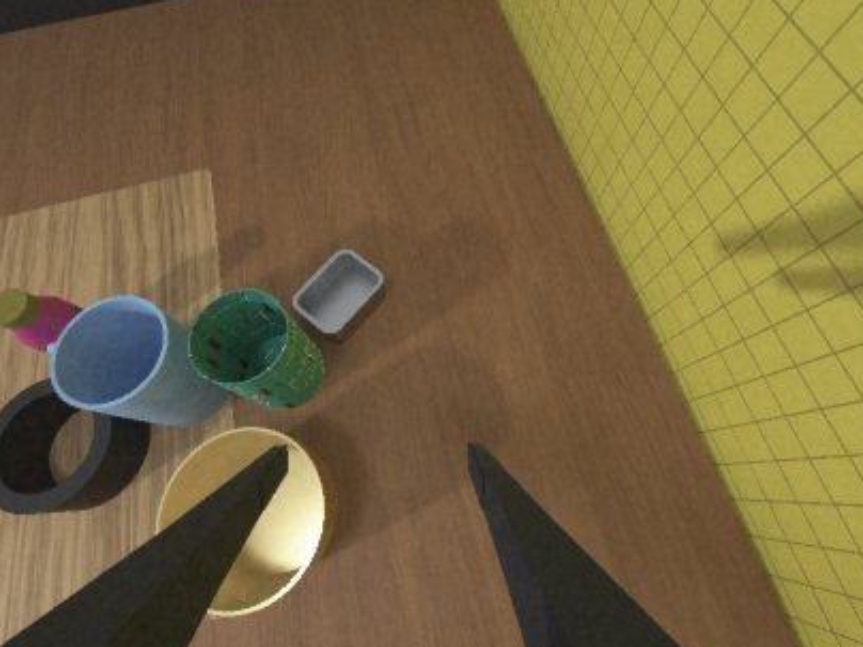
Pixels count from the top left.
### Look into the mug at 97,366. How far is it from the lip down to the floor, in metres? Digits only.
0.100

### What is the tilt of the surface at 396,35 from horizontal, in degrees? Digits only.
0

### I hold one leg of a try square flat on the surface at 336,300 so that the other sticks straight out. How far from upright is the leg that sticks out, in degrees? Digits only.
1

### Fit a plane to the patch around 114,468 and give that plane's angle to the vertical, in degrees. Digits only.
0

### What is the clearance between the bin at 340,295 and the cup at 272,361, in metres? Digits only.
0.011

